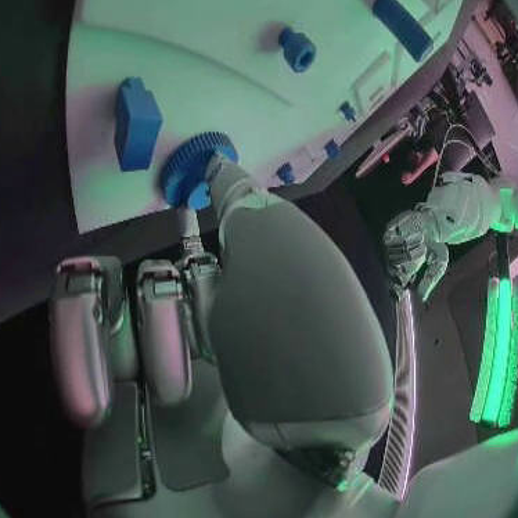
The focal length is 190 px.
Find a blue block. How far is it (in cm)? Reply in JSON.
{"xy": [137, 114], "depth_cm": 5.1}
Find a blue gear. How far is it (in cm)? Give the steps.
Position in the image: (182, 179)
Edges: (172, 205), (220, 133)
Size in the image = √((220 - 172)² + (205 - 133)²) = 87 px
Physical size ≈ 5.5 cm
Depth = focal length · physical size / size in the image = 190 · 5.5 / 87 = 12.0 cm
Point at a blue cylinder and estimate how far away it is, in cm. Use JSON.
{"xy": [299, 51], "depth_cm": 6.0}
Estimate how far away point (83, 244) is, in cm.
12.6
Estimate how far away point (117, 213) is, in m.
0.12
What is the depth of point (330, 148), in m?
0.26
